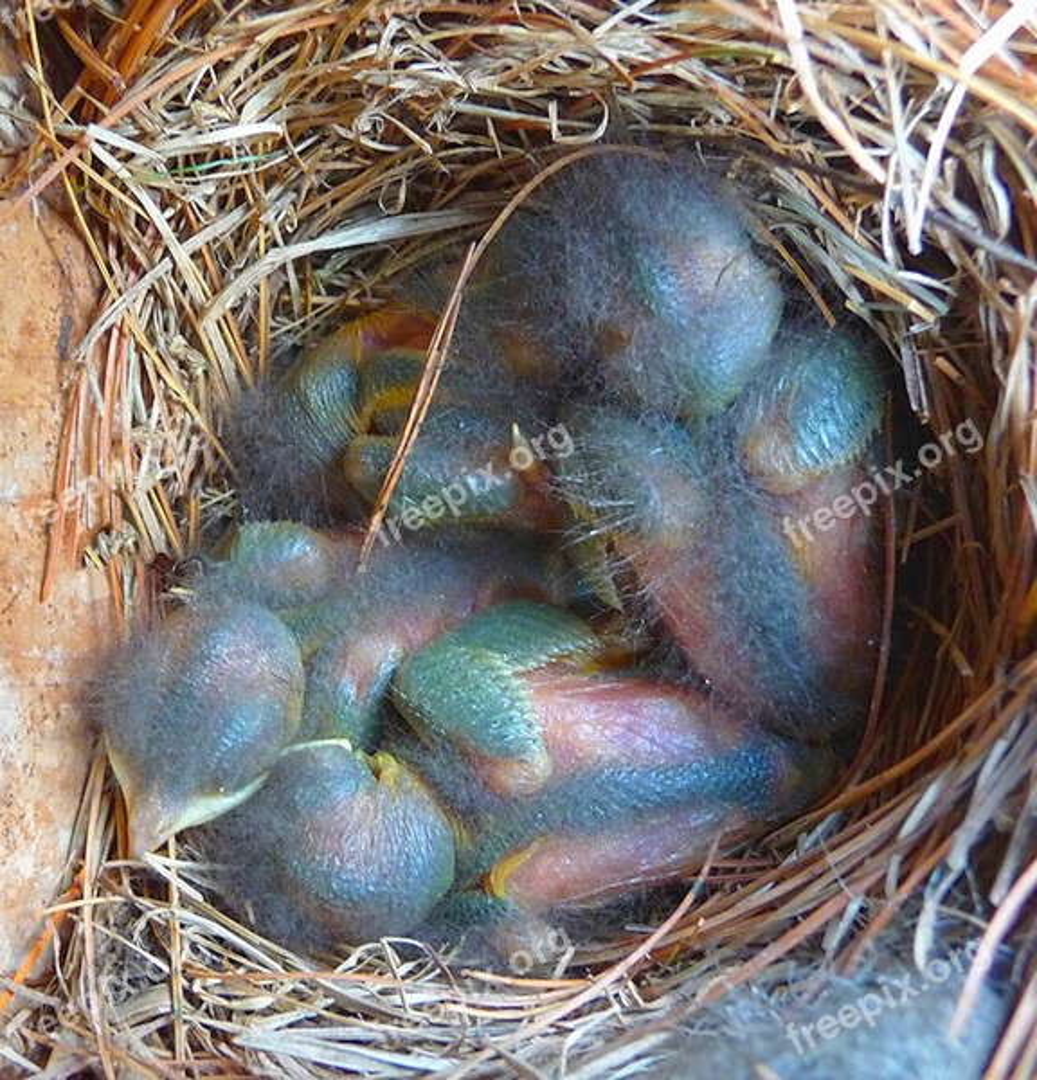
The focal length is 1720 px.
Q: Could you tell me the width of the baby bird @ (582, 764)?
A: Roughly 2.5 cm.
